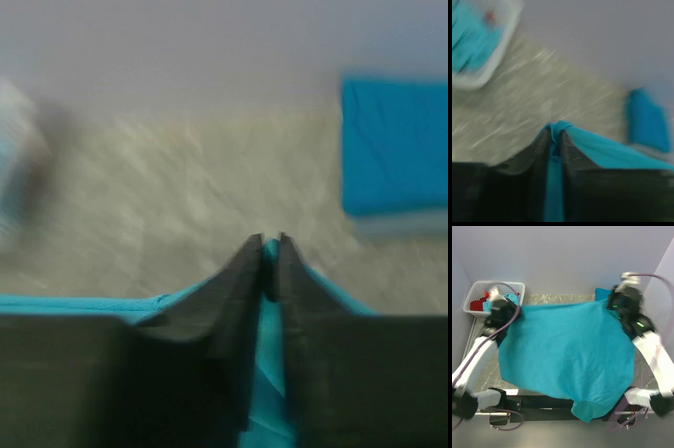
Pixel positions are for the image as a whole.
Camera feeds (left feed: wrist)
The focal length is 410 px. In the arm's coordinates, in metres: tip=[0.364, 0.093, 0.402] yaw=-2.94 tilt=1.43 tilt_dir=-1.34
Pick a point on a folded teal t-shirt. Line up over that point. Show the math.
Folded teal t-shirt: at (433, 142)
Going straight down, the gripper lands at: (347, 383)
Error right in the picture ~ 0.134 m
Error up in the picture ~ 0.272 m
Picture right, in the arm's axes = (cos(yaw), sin(yaw)) = (cos(-2.94), sin(-2.94)) = (-0.980, -0.200)
Picture up, in the arm's axes = (-sin(yaw), cos(yaw)) = (0.200, -0.980)
Move = error right * picture right + error up * picture up = 0.134 * (-0.980, -0.200) + 0.272 * (0.200, -0.980) = (-0.077, -0.293) m
Target = tip + move = (0.364, 0.093) + (-0.077, -0.293) = (0.287, -0.200) m
Distance to move = sqrt((-0.077)**2 + (-0.293)**2) = 0.303 m
Lined up to begin with (within 0.02 m)? 0.303 >= 0.02, so no
